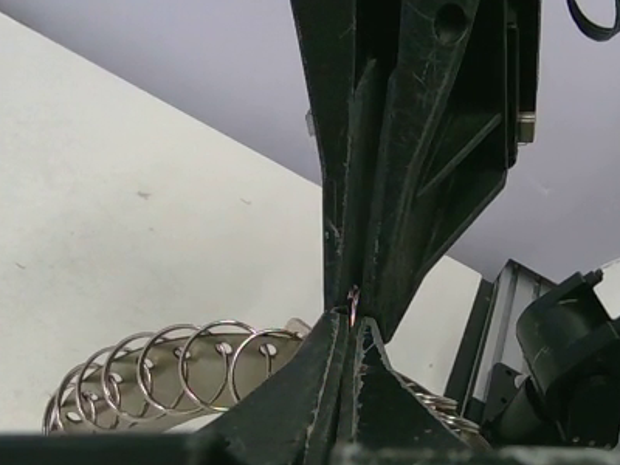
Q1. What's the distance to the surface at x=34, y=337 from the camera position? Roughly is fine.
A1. 0.40m

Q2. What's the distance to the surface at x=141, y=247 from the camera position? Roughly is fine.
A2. 0.51m

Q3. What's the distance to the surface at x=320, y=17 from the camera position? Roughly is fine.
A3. 0.16m

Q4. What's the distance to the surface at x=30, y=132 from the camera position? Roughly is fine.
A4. 0.59m

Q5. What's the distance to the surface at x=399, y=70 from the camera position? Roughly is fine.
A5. 0.15m

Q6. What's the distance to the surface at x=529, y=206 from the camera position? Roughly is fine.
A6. 0.67m

